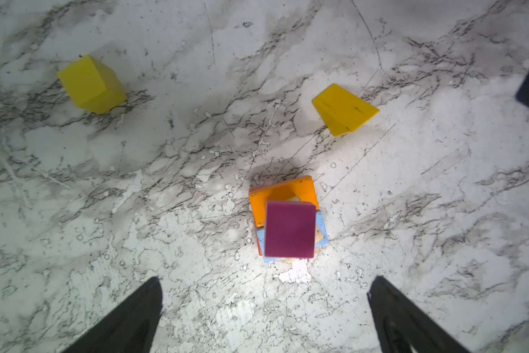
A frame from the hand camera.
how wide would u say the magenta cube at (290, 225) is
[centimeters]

2.9 cm

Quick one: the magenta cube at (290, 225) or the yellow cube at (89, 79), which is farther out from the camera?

the yellow cube

